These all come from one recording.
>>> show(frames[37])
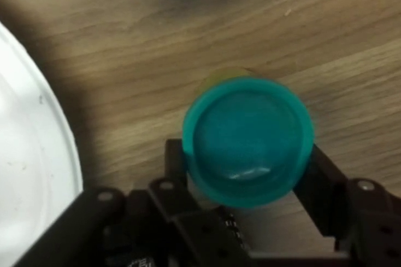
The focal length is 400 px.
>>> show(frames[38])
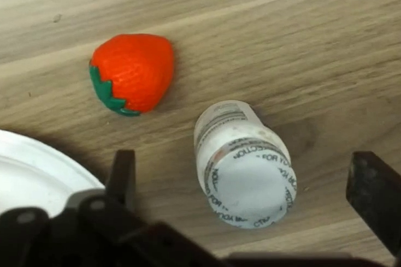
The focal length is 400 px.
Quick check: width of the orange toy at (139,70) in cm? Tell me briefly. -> I'd put it at 4.6 cm.
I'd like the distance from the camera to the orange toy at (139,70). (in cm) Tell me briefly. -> Its depth is about 21.0 cm.
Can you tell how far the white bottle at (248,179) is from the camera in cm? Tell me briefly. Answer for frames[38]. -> Its depth is about 17.4 cm.
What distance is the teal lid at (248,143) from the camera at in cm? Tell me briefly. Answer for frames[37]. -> Somewhere near 16.3 cm.
